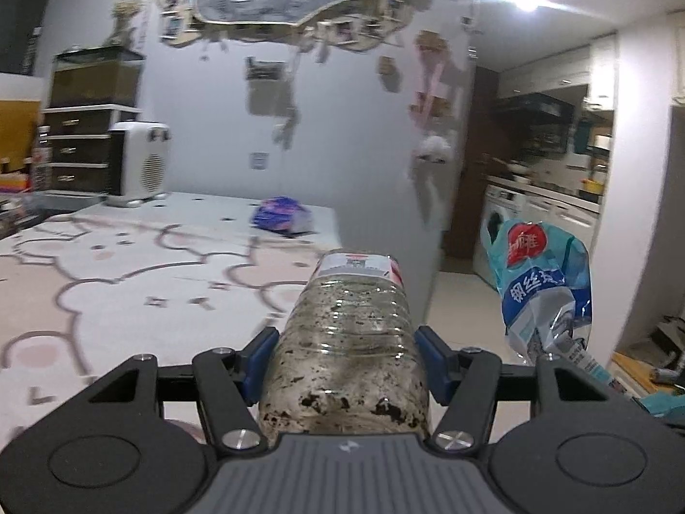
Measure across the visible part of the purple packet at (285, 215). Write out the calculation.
Actual span ≈ 14.0 cm
Edges: (255, 208), (313, 223)
Span in pixels = √((313 - 255)² + (223 - 208)²) = 60 px
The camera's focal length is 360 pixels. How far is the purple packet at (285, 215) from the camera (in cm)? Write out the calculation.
Distance = focal length · actual span / span in pixels = 360 · 14.0 / 60 = 84.0 cm
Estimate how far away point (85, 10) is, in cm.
92.2
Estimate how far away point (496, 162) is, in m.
3.187
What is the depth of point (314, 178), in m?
1.197
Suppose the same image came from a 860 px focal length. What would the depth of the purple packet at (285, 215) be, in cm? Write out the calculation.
Distance = focal length · actual span / span in pixels = 860 · 14.0 / 60 = 200.7 cm
